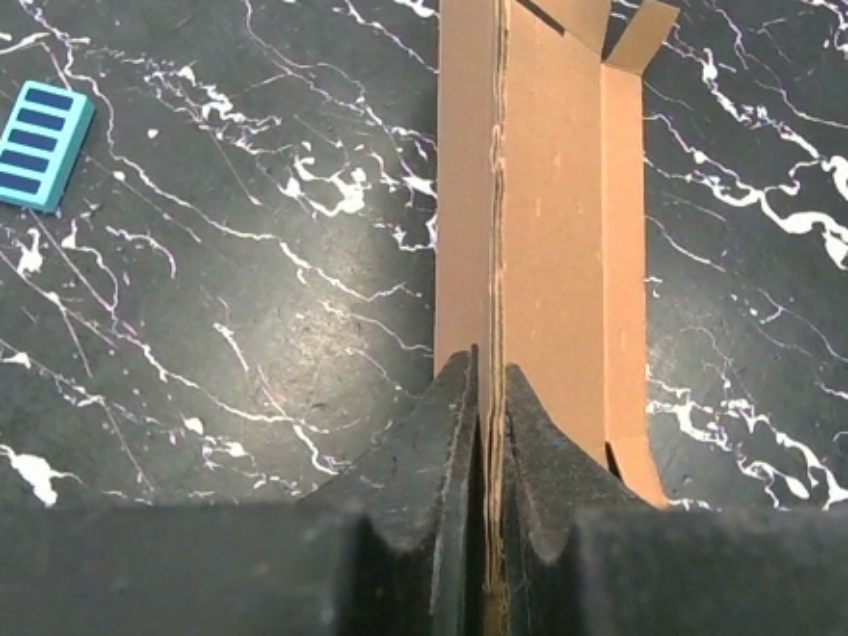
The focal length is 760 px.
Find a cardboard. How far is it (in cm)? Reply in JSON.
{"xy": [542, 245], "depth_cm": 32.9}
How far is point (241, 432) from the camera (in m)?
0.352
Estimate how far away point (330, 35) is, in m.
0.406
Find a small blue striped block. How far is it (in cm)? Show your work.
Pixel: (45, 126)
Endpoints: (16, 203), (62, 88)
Size in pixels = sqrt((62 - 16)^2 + (203 - 88)^2) = 124 px
Actual size: about 5.9 cm
Depth = focal length * actual size / size in pixels = 760 * 5.9 / 124 = 36.2 cm
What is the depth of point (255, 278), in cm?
37.0
